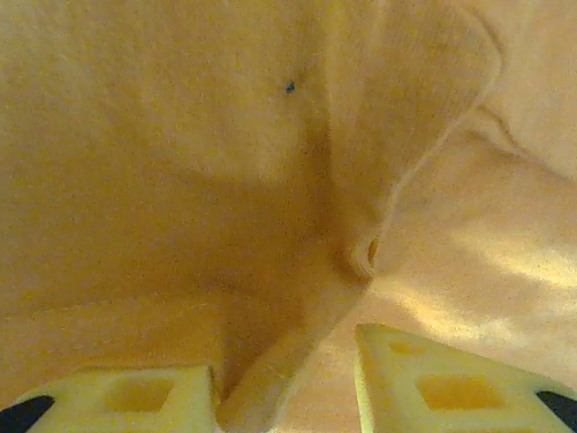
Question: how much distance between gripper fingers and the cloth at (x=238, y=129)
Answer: Approx. 4.8 centimetres

